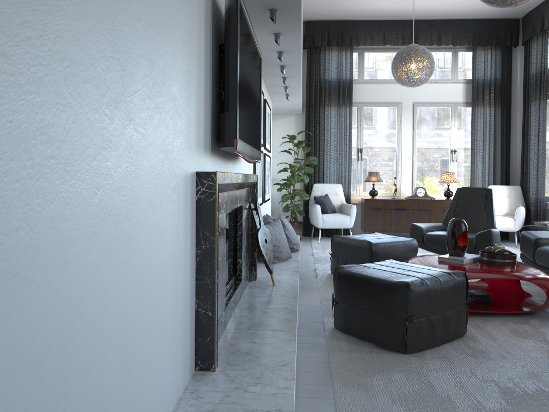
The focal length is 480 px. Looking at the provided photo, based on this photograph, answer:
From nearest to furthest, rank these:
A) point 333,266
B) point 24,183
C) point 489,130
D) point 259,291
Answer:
point 24,183
point 259,291
point 333,266
point 489,130

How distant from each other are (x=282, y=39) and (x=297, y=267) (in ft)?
5.97

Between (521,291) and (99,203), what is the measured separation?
3.56 metres

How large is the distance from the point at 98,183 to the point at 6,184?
30 centimetres

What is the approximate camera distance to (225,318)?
7.66 ft

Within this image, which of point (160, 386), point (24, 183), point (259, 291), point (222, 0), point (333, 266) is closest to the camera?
point (24, 183)

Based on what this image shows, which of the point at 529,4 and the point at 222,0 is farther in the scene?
the point at 529,4

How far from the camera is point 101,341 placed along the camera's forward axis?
964 mm

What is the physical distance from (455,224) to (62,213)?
10.3ft

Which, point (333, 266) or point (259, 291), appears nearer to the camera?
point (259, 291)

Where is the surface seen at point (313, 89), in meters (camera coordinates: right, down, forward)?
(0.59, -1.47, 7.22)

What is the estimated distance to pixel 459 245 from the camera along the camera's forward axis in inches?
135

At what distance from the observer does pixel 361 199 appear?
723 centimetres

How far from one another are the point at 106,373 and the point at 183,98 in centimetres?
92

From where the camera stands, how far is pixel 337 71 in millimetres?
7184

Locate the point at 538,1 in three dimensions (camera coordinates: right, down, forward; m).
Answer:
(3.56, -2.49, 6.40)

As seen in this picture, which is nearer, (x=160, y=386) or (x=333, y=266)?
(x=160, y=386)

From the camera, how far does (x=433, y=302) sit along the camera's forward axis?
250cm

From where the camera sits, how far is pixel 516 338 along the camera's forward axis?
8.74 ft

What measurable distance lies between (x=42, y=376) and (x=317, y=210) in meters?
5.89

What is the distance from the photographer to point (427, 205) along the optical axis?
22.3 feet

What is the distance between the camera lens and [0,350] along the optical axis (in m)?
0.64

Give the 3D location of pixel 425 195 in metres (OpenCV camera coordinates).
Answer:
(2.20, 0.12, 6.89)
